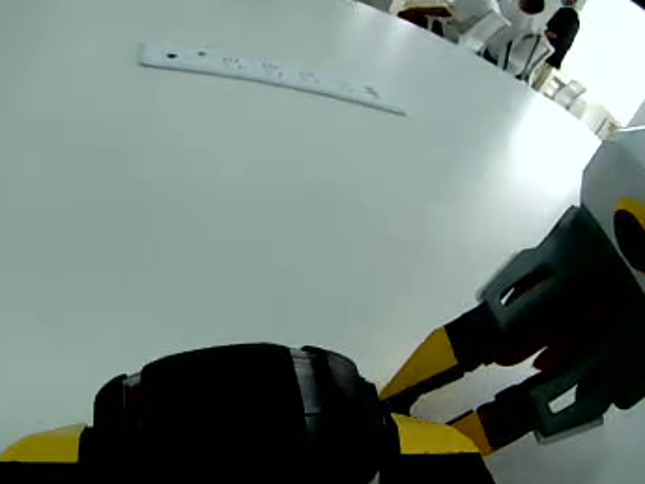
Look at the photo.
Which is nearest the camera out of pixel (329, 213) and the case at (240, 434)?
The case at (240, 434)

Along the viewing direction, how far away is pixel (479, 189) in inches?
13.3 inches

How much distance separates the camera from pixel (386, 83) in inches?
16.2 inches

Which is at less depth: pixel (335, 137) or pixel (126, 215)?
Pixel (126, 215)

